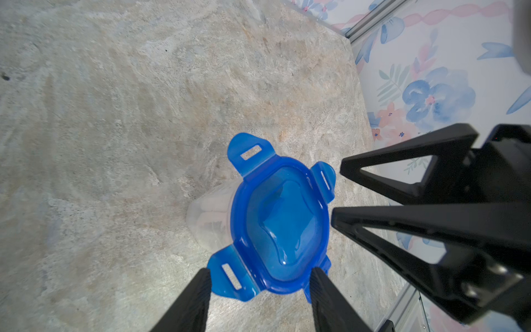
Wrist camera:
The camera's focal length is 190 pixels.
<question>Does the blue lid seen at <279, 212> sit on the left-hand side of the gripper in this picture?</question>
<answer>No</answer>
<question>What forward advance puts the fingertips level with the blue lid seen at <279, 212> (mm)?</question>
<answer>36mm</answer>
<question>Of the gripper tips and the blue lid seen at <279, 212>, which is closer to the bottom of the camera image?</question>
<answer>The gripper tips</answer>
